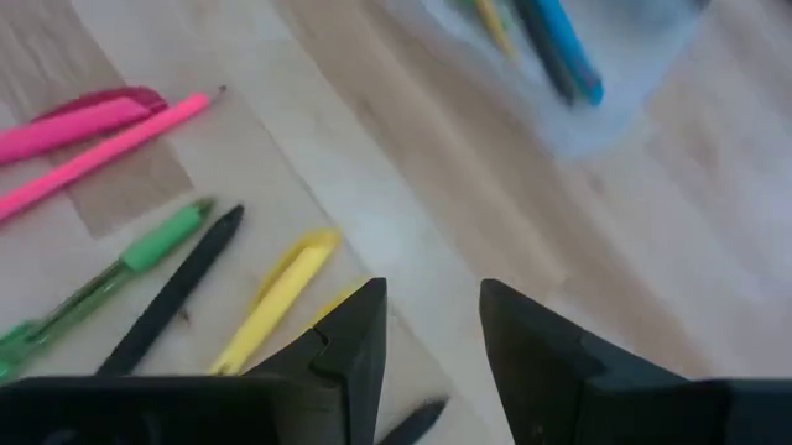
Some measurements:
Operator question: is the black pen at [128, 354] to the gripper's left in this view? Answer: yes
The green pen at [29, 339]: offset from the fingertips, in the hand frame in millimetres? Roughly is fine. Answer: 150 mm to the left, then 37 mm down, then 30 mm forward
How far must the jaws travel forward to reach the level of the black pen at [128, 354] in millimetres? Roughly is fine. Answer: 32 mm
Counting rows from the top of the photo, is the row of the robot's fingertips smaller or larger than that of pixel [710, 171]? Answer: larger
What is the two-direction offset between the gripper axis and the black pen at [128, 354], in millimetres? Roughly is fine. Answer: 116 mm to the left, then 45 mm down
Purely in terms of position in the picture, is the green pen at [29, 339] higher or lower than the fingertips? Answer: lower
